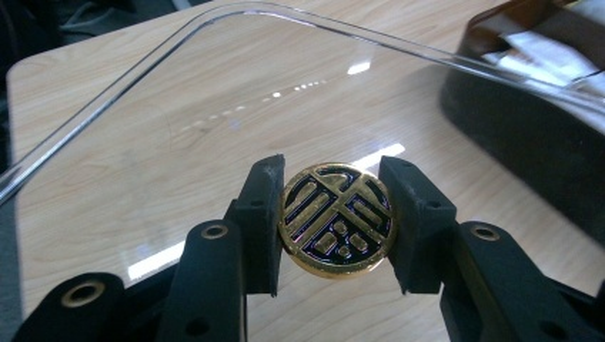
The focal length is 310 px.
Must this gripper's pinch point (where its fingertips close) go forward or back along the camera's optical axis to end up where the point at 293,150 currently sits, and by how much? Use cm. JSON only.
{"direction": "forward", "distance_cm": 12.9}

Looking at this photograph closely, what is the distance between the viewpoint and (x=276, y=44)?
1.060 ft

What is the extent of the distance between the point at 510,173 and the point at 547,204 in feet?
0.099

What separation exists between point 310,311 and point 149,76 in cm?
26.4

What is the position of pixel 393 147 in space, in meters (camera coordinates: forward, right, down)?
(0.241, 0.070, -0.019)

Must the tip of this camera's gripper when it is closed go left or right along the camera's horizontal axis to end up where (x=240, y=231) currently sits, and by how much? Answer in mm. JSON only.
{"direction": "left", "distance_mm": 24}

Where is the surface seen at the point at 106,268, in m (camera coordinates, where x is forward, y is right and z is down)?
(0.193, -0.123, 0.061)

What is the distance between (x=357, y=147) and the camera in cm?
24.1

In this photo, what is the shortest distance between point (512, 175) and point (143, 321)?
24.5cm

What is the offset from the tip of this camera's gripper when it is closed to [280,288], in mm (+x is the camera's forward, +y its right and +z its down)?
(70, -23, 62)

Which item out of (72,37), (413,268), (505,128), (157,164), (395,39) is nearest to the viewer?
(413,268)

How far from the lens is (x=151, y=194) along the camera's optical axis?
223 mm

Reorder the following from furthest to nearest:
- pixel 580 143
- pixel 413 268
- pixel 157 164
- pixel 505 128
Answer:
pixel 157 164, pixel 505 128, pixel 580 143, pixel 413 268

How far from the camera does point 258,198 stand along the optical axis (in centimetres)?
7.8

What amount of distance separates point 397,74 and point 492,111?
10.0cm

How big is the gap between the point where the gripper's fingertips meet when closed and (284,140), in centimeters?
14.0

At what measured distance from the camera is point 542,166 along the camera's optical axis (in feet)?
0.653

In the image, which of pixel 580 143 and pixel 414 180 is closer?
pixel 414 180

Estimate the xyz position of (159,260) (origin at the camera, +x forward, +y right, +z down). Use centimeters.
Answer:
(19.5, -9.1, 5.6)

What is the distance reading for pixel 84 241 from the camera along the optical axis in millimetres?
204

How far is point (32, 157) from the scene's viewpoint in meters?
0.247

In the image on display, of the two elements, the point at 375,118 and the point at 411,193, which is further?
the point at 375,118

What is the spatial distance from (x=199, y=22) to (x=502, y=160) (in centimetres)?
33.8

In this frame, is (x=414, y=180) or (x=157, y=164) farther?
(x=157, y=164)

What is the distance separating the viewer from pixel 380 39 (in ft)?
1.059

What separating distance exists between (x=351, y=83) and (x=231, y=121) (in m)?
0.114

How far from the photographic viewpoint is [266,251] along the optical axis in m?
0.075
